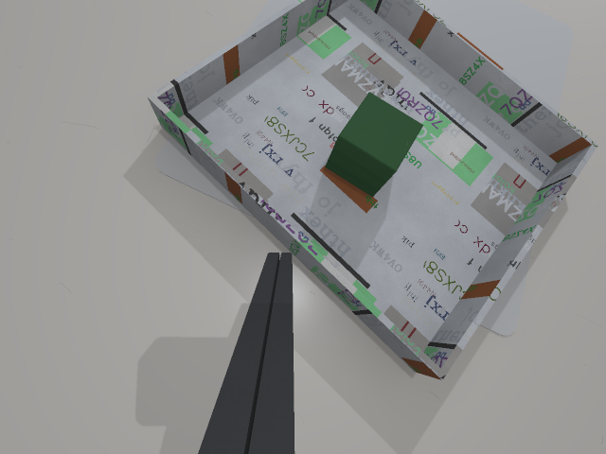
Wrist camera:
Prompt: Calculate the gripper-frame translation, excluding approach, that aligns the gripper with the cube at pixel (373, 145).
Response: Right by 0.049 metres; up by 0.011 metres.

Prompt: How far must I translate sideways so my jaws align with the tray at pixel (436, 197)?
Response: Right by 0.107 metres.

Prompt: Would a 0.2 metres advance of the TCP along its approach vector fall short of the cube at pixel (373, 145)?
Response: No.

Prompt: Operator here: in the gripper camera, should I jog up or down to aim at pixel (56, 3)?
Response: Up.

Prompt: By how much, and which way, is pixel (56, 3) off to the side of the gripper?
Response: Left by 0.194 metres.

